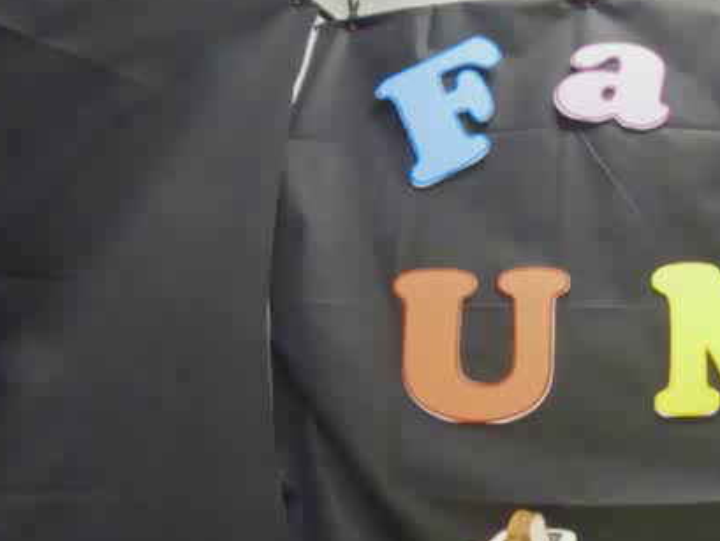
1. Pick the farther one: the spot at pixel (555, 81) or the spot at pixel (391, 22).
spot at pixel (391, 22)
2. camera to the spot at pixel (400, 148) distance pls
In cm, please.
118.1
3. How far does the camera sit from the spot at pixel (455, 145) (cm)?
113.0
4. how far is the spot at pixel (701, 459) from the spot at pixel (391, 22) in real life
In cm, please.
130.0
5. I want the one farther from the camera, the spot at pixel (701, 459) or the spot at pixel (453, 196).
spot at pixel (453, 196)
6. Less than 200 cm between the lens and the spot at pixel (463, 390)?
yes
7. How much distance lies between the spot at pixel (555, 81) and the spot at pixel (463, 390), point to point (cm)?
72.7
